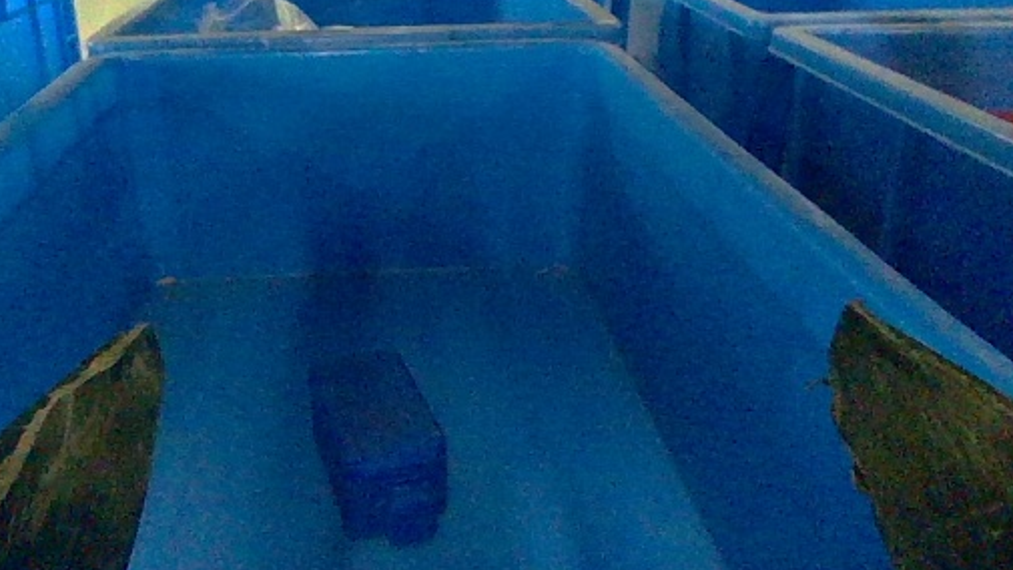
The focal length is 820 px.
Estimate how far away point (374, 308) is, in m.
0.504
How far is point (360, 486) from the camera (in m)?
0.328
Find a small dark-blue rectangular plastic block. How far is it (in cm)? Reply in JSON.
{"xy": [378, 440], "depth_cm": 33.6}
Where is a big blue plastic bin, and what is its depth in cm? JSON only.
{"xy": [3, 217], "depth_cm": 33.9}
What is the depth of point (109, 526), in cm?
8.5
